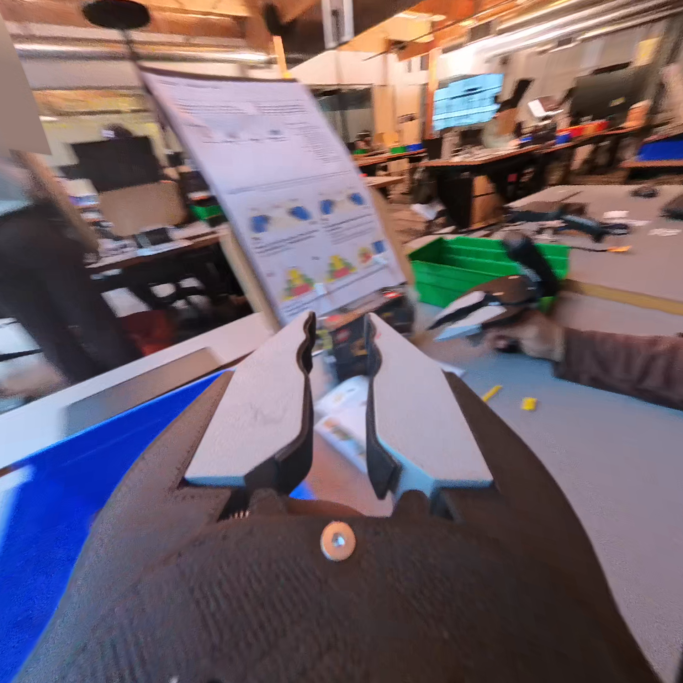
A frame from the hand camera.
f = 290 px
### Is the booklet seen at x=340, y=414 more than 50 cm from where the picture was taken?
no

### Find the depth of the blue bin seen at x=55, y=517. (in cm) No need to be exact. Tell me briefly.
28 cm or so.

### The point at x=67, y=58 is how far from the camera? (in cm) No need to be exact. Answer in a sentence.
That's 400 cm.

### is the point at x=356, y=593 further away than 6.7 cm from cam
no

